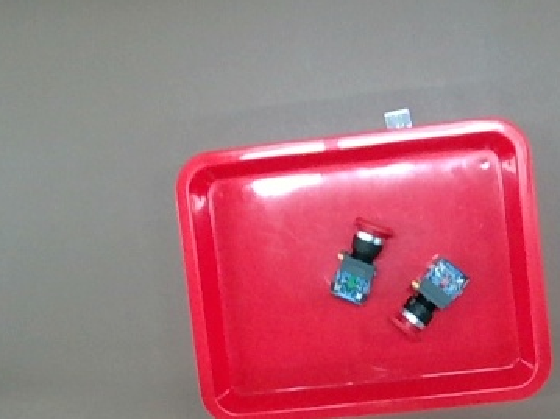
Input: Give me the range from the camera to the red tray at (x=258, y=340). (Unit: centimetres) Return JSON.
Output: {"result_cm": 59.7}
Input: does the camera sit more than 80 cm from pixel (x=400, y=50)
Return JSON.
Output: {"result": false}
Input: Report the depth value at pixel (x=375, y=287). (Unit: centimetres) Return JSON.
Output: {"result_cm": 58.0}
